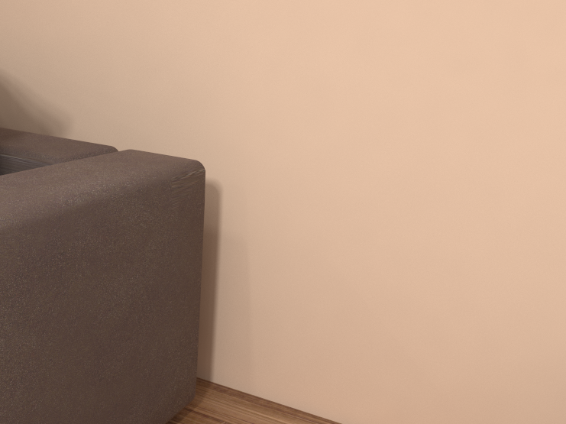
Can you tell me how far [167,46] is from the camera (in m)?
1.96

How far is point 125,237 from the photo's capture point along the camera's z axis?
146 centimetres

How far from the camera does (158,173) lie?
1569mm

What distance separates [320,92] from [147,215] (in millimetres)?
584

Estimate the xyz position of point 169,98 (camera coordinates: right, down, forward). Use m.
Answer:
(-0.34, -0.33, 1.99)

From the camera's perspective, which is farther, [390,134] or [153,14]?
[153,14]

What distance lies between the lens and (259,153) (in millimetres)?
1906

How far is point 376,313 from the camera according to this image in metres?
1.86

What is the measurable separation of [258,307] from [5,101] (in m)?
1.11

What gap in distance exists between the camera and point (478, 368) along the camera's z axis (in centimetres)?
177

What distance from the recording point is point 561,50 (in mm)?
1541

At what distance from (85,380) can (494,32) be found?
1.20 m

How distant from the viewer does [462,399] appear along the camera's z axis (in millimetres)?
1806

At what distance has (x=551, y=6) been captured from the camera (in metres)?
1.53

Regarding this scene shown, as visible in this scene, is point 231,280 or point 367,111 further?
point 231,280

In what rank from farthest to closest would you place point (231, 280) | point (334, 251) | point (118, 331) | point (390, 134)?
point (231, 280) → point (334, 251) → point (390, 134) → point (118, 331)

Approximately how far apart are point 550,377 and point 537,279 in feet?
0.84

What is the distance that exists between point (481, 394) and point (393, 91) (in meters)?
0.82

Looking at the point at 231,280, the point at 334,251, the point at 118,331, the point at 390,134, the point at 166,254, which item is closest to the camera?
the point at 118,331

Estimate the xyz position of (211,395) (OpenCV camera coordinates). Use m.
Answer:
(-0.22, 0.56, 2.06)

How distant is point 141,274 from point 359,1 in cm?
86

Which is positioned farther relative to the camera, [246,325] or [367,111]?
[246,325]

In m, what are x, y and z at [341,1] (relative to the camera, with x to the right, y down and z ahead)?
(0.15, -0.53, 1.72)
